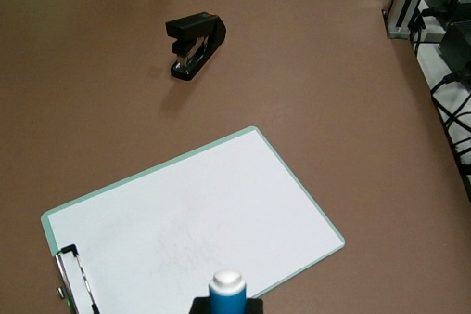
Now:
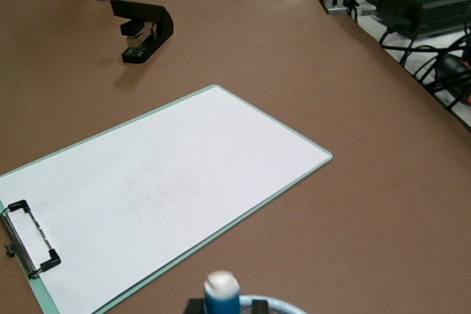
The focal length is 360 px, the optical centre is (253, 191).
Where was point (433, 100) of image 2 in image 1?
[461, 187]
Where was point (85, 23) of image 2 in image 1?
[140, 9]
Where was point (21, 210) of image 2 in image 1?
[71, 253]
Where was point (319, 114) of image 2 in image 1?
[345, 186]
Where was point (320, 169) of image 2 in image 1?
[329, 258]
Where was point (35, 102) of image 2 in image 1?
[87, 118]
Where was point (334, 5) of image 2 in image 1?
[398, 26]
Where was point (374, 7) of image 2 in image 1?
[442, 31]
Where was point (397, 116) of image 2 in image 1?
[419, 203]
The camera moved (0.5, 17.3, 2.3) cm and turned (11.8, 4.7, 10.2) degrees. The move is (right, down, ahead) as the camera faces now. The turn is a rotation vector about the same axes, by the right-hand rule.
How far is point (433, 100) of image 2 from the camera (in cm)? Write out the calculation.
Match in image 1: (461, 187)
Lens distortion: small
With the camera's turn undone = (461, 187) rotated by (-11.8, -4.7, -10.2) degrees = (428, 227)
Disparity in y = 227 - 100 = 127 px
Pixels from centre = 227 - 191 = 36 px
Depth = (focal length * move down - pixels from centre * move ahead) / disparity = (360 * 17.3 - 36 * 2.3) / 127 = (6228 - 82.8) / 127 = 6145.2 / 127 = 48.4 cm
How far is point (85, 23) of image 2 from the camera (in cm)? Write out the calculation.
Match in image 1: (140, 9)
Lens distortion: small
With the camera's turn undone = (140, 9) rotated by (-11.8, -4.7, -10.2) degrees = (93, 114)
Disparity in y = 114 - 23 = 91 px
Pixels from centre = 114 - 191 = -77 px
Depth = (focal length * move down - pixels from centre * move ahead) / disparity = (360 * 17.3 - (-77) * 2.3) / 91 = (6228 - (-177.1)) / 91 = 6405.1 / 91 = 70.4 cm
